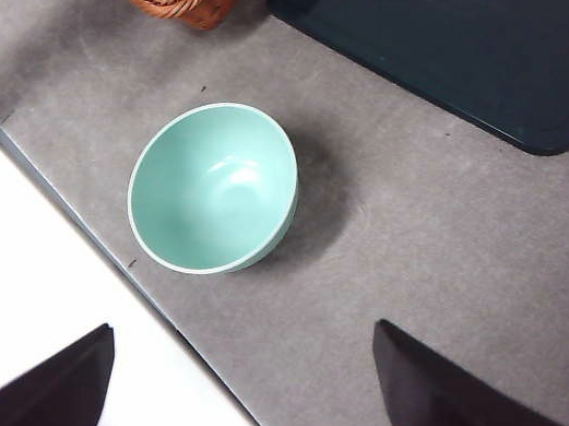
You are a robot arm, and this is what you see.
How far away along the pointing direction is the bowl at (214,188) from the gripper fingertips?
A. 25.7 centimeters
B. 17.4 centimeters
A.
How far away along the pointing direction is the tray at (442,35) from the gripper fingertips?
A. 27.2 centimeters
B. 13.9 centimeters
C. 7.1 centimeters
A.
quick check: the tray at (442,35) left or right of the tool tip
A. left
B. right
B.
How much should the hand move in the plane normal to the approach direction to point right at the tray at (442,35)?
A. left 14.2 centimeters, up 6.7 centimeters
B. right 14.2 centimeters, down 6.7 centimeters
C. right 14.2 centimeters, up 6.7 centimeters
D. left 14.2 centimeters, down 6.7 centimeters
C.
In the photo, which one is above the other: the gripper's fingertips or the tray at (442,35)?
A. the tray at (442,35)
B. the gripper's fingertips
A.
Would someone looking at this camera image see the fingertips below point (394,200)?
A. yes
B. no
A.
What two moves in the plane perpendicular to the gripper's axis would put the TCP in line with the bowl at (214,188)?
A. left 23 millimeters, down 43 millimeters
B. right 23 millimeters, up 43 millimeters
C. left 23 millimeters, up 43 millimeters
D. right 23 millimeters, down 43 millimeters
A.
